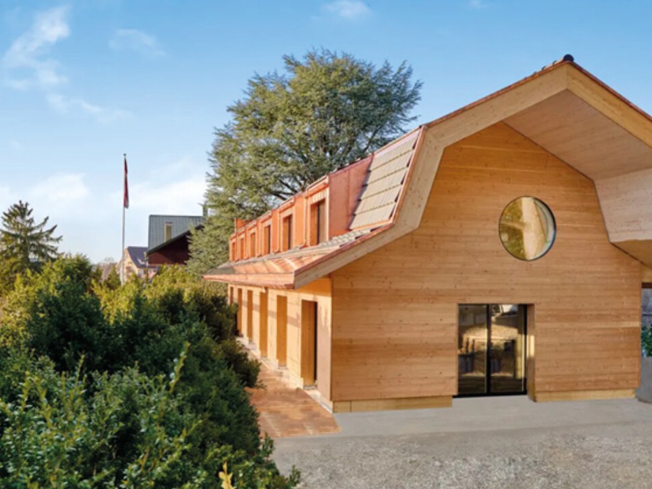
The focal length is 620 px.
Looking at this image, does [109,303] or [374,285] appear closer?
[374,285]

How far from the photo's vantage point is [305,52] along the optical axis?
116ft

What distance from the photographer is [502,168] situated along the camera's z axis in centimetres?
1239

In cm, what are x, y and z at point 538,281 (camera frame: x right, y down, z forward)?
(436, 76, 1251)

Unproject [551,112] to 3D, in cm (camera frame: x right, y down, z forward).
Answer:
(413, -242, 1116)

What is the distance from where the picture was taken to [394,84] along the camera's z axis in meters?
34.8

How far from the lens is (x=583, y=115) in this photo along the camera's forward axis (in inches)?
429

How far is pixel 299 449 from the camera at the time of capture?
9.54 m

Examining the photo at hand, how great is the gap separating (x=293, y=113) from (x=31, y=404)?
3072 cm

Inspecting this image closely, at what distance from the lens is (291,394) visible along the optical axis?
44.1 ft

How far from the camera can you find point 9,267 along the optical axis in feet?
164

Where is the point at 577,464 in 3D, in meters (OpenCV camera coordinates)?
(3.61, 3.16, 8.73)

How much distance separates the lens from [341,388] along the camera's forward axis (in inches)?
453

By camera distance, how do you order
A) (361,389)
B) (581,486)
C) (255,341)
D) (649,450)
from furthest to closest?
(255,341), (361,389), (649,450), (581,486)

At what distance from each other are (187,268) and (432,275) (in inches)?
1081

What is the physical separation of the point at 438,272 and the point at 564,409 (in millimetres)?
3708

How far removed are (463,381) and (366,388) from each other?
252cm

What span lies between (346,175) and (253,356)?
8202 millimetres

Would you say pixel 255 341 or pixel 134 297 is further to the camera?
pixel 255 341

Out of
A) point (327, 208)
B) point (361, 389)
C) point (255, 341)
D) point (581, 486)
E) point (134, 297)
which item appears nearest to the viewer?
point (134, 297)

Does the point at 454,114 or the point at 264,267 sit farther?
the point at 264,267

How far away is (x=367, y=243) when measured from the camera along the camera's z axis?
10274 mm

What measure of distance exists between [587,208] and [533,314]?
252 centimetres
